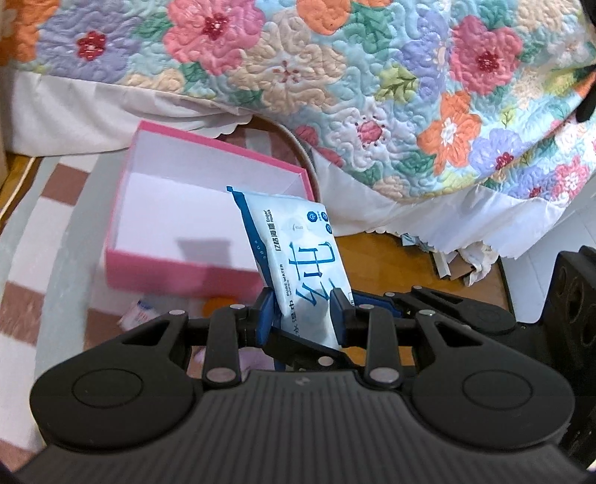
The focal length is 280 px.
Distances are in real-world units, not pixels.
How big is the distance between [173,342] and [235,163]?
0.38 m

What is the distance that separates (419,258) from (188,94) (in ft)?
2.56

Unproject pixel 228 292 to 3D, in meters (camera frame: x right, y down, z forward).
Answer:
(-0.092, 0.081, 0.344)

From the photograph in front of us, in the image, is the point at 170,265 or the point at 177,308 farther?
the point at 177,308

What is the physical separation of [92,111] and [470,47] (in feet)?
1.96

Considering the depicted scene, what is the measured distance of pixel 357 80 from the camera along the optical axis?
346 mm

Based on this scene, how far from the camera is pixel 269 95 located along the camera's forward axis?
15.30 inches

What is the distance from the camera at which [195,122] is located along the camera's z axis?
45.5 cm

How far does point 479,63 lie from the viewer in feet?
1.08

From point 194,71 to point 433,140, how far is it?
1.310ft

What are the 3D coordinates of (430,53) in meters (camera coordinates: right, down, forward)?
(0.177, -0.240, 0.291)

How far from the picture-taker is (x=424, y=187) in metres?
0.47

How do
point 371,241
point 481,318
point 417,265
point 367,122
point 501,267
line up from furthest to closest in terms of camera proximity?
point 501,267, point 417,265, point 371,241, point 367,122, point 481,318

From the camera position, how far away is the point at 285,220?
15.6 centimetres

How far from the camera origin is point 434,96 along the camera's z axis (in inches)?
13.51

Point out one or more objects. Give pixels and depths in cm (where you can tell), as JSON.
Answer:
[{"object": "open pink box", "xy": [175, 212], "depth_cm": 40.2}, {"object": "striped rug", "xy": [33, 238]}]

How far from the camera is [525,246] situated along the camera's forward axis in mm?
616

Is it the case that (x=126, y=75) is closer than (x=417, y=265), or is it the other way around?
(x=126, y=75)
